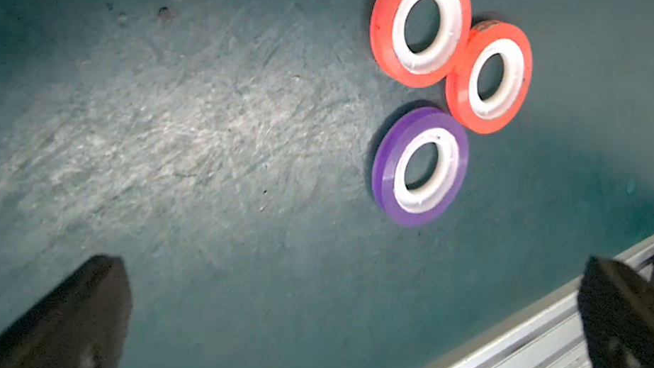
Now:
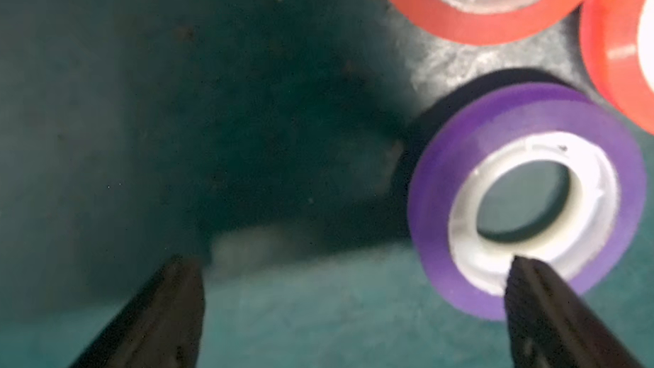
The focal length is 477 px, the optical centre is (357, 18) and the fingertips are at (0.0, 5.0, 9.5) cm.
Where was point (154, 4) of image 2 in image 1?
[290, 63]
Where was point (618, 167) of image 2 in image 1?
[459, 148]
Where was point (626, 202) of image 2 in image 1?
[460, 166]
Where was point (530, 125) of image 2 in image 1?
[428, 125]
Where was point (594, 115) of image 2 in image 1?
[452, 121]
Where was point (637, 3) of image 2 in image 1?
[469, 73]
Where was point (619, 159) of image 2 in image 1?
[459, 142]
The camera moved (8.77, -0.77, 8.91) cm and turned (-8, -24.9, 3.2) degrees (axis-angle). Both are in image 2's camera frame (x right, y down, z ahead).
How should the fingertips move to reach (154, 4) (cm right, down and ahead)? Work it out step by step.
Match in image 1: (290, 63)
Lens distortion: small
Without the rotation = (290, 63) rotated by (8, 24.9, -3.2) degrees = (503, -7)
Parallax in x = 503 - 154 = 349 px
Pixels from centre = 503 - 357 = 146 px
Depth = (focal length * move right - pixels from centre * move ahead) / parallax = (477 * 8.77 - 146 * 8.91) / 349 = (4183.29 - 1300.86) / 349 = 2882.43 / 349 = 8.3 cm
Right of the camera = (x - centre x) * depth / focal length = (154 - 357) * 8.3 / 477 = -3.5 cm
Down from the camera = (y - centre y) * depth / focal length = (4 - 18) * 8.3 / 477 = -0.2 cm
From the fingertips = (right, down, depth) - fingertips = (-3.5, -0.2, 8.3) - (0.0, 5.0, 9.5) = (-3.5, -5.2, -1.2) cm
Would the fingertips close on that exact spot? no
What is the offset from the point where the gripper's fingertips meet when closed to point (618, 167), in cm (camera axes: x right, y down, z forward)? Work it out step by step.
Match in image 1: (459, 148)
Lens distortion: small
Without the rotation = (459, 148) rotated by (8, 24.9, -3.2) degrees = (716, 85)
Parallax in x = 716 - 618 = 98 px
Pixels from centre = 716 - 357 = 359 px
Depth = (focal length * move right - pixels from centre * move ahead) / parallax = (477 * 8.77 - 359 * 8.91) / 98 = (4183.29 - 3198.69) / 98 = 984.6 / 98 = 10.0 cm
Right of the camera ~ 5.5 cm
Down from the camera ~ 2.9 cm
From the fingertips = (right, down, depth) - fingertips = (5.5, 2.9, 10.0) - (0.0, 5.0, 9.5) = (5.5, -2.1, 0.5) cm
Would the fingertips close on that exact spot? no
